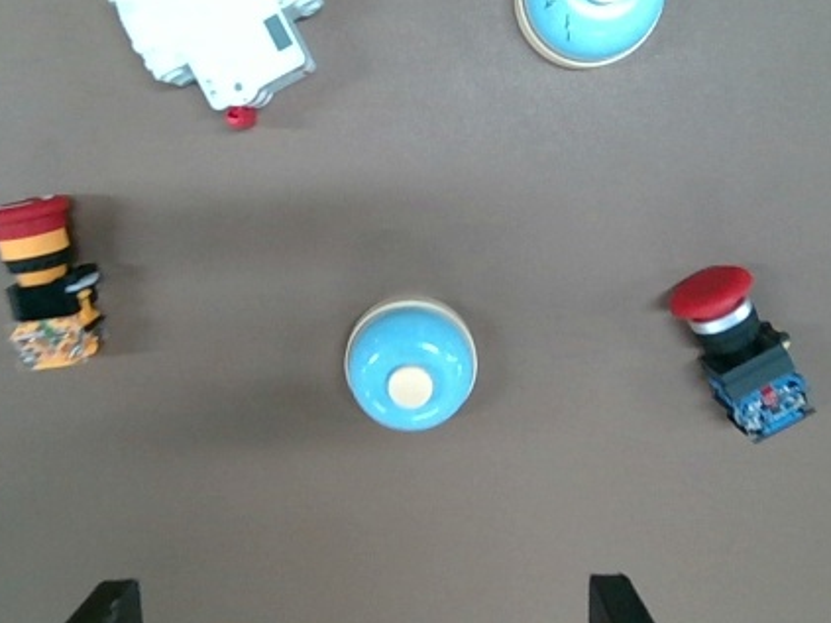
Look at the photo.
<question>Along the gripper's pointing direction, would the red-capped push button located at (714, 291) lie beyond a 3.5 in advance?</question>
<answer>Yes</answer>
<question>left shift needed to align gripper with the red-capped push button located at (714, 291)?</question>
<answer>No</answer>
